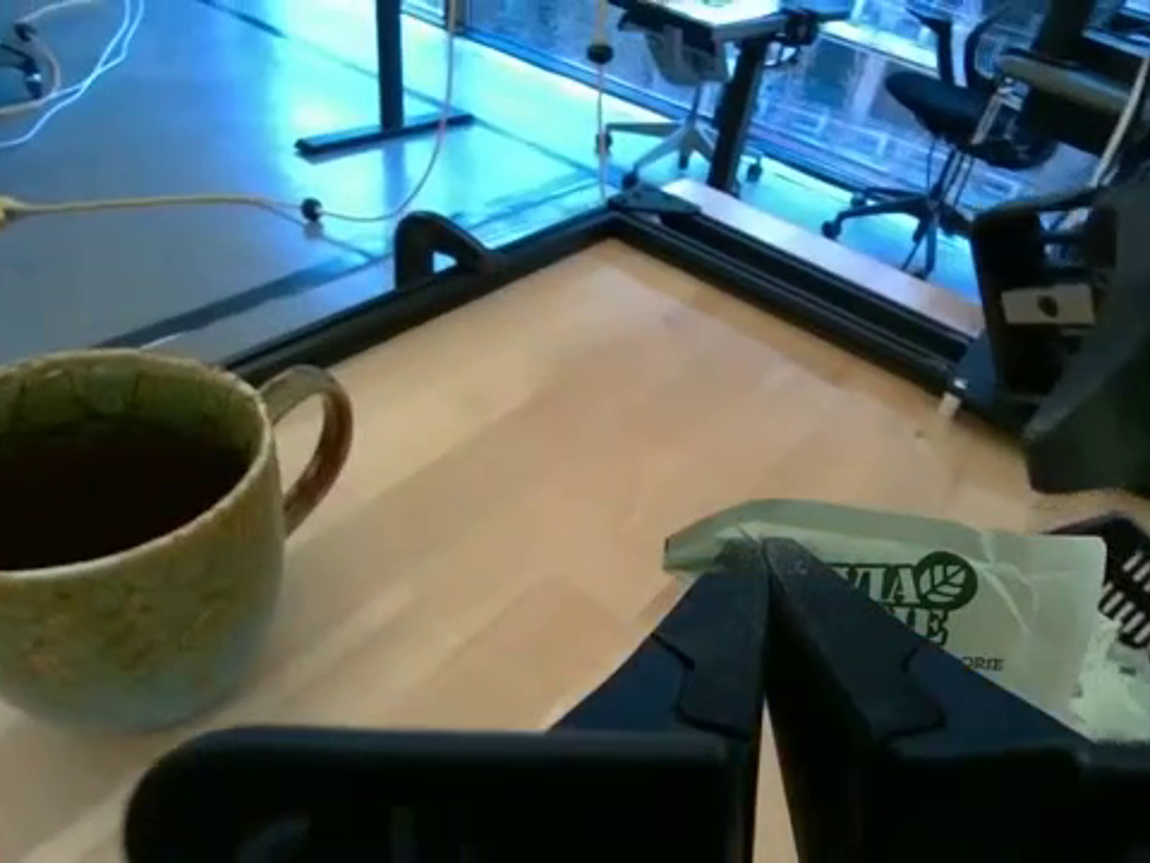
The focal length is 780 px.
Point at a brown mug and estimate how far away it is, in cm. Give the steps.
Pixel: (94, 511)
Edge pixels: (120, 351), (120, 727)
Size in pixels = 727 - 351 = 376 px
Actual size ~ 12.6 cm
Depth = focal length * actual size / size in pixels = 780 * 12.6 / 376 = 26.1 cm
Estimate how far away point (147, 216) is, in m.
2.326
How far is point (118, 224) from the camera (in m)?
2.273
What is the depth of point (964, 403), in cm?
55.6
